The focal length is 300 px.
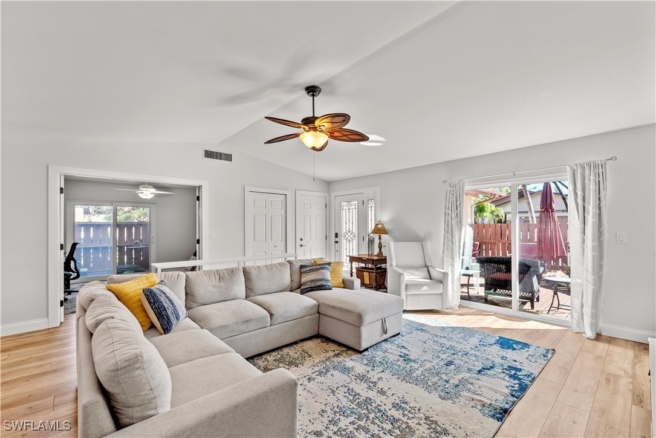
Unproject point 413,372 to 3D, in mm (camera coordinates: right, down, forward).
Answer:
(745, 1335, 2580)

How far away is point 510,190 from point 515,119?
4.36 feet

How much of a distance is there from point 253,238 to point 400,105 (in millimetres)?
3571

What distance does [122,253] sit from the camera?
7.13 m

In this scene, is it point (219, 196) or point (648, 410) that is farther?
point (219, 196)

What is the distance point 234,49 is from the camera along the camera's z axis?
6.75 ft

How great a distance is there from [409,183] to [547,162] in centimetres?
206

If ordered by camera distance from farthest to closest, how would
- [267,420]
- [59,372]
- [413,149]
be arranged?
1. [413,149]
2. [59,372]
3. [267,420]

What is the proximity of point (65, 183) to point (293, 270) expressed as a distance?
5733 mm

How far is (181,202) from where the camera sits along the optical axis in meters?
7.88

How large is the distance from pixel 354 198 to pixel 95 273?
239 inches

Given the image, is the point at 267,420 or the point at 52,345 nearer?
the point at 267,420

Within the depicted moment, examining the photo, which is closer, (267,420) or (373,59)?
(267,420)

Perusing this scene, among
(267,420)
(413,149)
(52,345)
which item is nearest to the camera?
(267,420)

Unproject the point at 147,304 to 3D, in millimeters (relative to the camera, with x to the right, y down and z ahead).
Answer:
(-1451, 686, 2387)

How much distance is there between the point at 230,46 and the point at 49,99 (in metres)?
1.79

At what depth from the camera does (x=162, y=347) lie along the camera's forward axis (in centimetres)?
204

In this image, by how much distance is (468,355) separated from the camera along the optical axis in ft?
9.58

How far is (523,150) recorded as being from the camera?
13.3 ft

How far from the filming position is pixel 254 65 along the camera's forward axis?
2.32 meters

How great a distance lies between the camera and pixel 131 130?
373 cm

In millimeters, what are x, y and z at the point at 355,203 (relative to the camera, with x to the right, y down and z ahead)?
(600, -332, 6414)

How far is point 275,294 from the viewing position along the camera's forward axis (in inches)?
138
